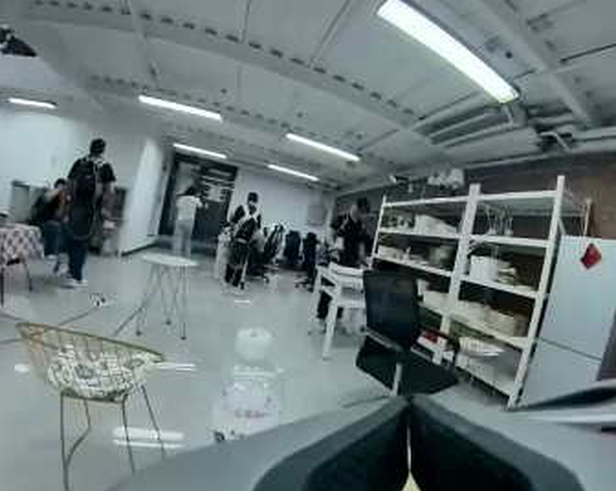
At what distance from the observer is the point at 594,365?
3.593ft

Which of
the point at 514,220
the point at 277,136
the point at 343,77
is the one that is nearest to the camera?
the point at 514,220

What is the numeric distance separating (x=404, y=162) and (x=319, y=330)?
337.6 centimetres

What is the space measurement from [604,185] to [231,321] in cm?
417.1

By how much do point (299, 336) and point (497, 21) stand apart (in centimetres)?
331.9

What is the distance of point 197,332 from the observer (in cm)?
271.7

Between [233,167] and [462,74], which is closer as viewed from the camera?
[462,74]

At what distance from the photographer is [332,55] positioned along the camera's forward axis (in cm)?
259.0

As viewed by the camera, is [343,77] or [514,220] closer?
[514,220]

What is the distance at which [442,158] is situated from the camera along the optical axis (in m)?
3.962

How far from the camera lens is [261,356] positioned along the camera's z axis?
0.792 feet

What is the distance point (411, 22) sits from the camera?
1.407m

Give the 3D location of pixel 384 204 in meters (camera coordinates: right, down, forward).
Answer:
(1.157, -0.659, 4.188)

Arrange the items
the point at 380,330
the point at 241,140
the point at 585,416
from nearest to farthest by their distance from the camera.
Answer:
the point at 585,416 → the point at 380,330 → the point at 241,140

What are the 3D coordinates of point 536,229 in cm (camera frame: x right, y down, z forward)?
(238.7, -20.4, 227.7)

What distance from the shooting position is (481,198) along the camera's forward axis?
2.385 meters

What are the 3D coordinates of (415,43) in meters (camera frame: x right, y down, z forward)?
(0.808, -1.802, 2.005)

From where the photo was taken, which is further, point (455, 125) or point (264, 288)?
point (264, 288)

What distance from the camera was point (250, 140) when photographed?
5.593 m

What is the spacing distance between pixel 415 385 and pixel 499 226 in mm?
2056

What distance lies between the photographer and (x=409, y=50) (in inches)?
83.72

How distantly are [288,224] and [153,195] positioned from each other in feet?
9.866

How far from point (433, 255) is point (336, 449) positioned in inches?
128.88
